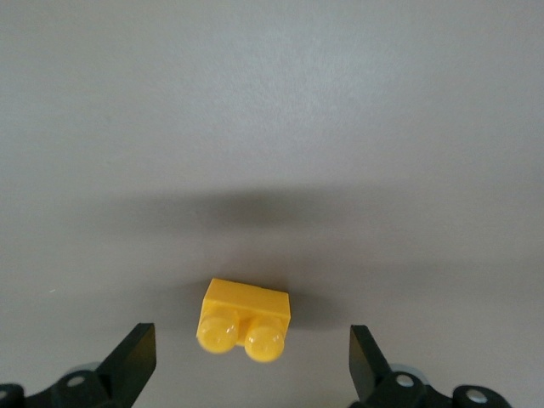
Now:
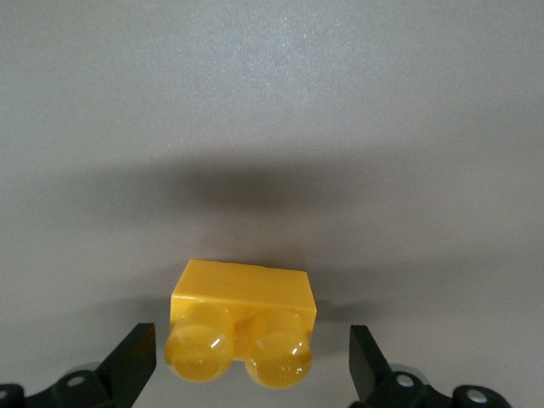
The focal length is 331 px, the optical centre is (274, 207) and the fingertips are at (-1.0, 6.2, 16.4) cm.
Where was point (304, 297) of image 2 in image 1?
[284, 309]
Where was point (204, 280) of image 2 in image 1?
[223, 292]
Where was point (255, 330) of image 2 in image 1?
[252, 326]
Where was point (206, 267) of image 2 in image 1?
[224, 283]
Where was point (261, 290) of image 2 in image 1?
[257, 302]
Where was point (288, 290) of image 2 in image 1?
[275, 303]
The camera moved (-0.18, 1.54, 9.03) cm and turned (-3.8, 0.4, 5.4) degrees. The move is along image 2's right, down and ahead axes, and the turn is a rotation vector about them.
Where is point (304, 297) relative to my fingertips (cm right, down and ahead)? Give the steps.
In image 1: (284, 309)
Lens distortion: small
With the camera's turn undone = (284, 309) rotated by (3.8, -0.4, -5.4) degrees = (290, 284)
Parallax in x = 290 − 304 = -14 px
Pixels from centre = 290 − 274 = 16 px
Depth = (focal length × move right − pixels from centre × move ahead) ÷ parallax = (331 × (-0.18) − 16 × 9.03) ÷ (-14) = (-59.58 − 144.48) ÷ (-14) = -204.06 ÷ (-14) = 14.6 cm
Right of the camera = (x − centre x) × depth ÷ focal length = (304 − 274) × 14.6 ÷ 331 = 1.3 cm
Down from the camera = (y − centre y) × depth ÷ focal length = (297 − 207) × 14.6 ÷ 331 = 4.0 cm
From the fingertips = (right, down, depth) − fingertips = (1.3, 4.0, 14.6) − (-1.0, 6.2, 16.4) = (2.3, -2.2, -1.8) cm
Between the fingers? no
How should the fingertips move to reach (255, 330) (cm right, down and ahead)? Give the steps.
In image 1: (252, 326)
Lens distortion: small
With the camera's turn undone = (252, 326) rotated by (3.8, -0.4, -5.4) degrees = (260, 303)
Parallax in y = 303 − 330 = -27 px
Pixels from centre = 303 − 207 = 96 px
Depth = (focal length × move down − pixels from centre × move ahead) ÷ parallax = (331 × 1.54 − 96 × 9.03) ÷ (-27) = (509.74 − 866.88) ÷ (-27) = -357.14 ÷ (-27) = 13.2 cm
Right of the camera = (x − centre x) × depth ÷ focal length = (255 − 274) × 13.2 ÷ 331 = -0.8 cm
Down from the camera = (y − centre y) × depth ÷ focal length = (330 − 207) × 13.2 ÷ 331 = 4.9 cm
From the fingertips = (right, down, depth) − fingertips = (-0.8, 4.9, 13.2) − (-1.0, 6.2, 16.4) = (0.2, -1.3, -3.2) cm
Between the fingers? maybe
